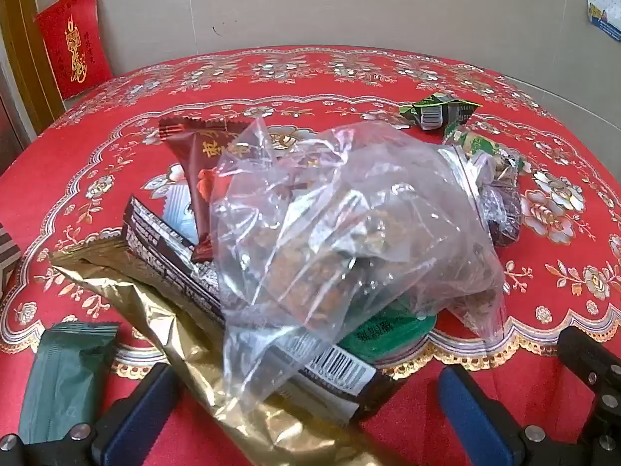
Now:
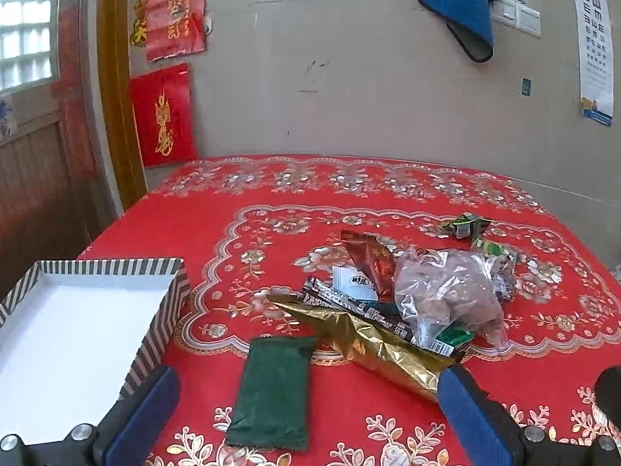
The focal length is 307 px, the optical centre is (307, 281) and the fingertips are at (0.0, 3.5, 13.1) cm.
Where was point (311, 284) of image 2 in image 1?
[127, 220]
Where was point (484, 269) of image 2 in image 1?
[464, 176]
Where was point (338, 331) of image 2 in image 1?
[136, 316]
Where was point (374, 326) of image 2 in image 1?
[181, 315]
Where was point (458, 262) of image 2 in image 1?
[390, 156]
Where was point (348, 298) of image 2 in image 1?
[177, 243]
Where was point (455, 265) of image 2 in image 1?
[375, 161]
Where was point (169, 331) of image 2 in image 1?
out of view
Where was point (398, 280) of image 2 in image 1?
[225, 208]
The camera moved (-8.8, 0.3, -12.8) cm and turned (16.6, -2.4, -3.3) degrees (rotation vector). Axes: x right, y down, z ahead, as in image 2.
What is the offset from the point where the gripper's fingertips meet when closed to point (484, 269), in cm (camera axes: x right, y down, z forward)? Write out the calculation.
In image 1: (464, 176)
Lens distortion: too large to triangulate
Depth ≈ 26.0 cm
Right of the camera ≈ 17.1 cm
Down from the camera ≈ -1.1 cm
From the fingertips = (right, down, depth) − fingertips = (17.1, -1.1, 26.0) − (0.0, 3.5, 13.1) = (17.1, -4.6, 12.9) cm
Between the fingers? no
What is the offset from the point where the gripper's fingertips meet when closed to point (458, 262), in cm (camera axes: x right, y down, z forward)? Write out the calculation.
In image 1: (390, 156)
Lens distortion: too large to triangulate
Depth ≈ 21.0 cm
Right of the camera ≈ 11.3 cm
Down from the camera ≈ -1.4 cm
From the fingertips = (right, down, depth) − fingertips = (11.3, -1.4, 21.0) − (0.0, 3.5, 13.1) = (11.3, -4.9, 7.9) cm
Between the fingers? no
